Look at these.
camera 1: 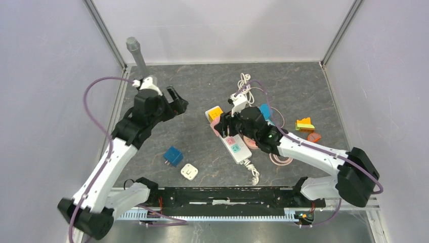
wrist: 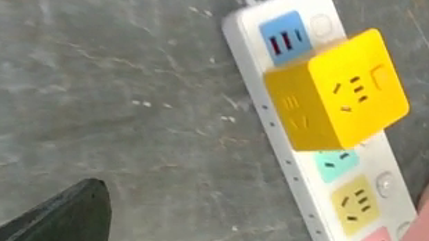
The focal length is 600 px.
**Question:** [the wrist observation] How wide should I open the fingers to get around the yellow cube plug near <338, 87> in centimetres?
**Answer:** Around 8.0 cm across.

